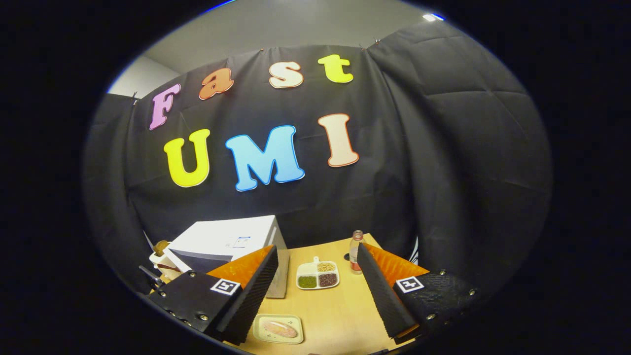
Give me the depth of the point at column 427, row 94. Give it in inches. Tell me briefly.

Approximately 17.8 inches.

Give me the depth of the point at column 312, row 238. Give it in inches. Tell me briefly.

Approximately 30.1 inches.

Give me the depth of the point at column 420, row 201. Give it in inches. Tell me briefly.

Approximately 23.8 inches.

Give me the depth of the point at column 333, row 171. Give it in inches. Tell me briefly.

Approximately 29.1 inches.

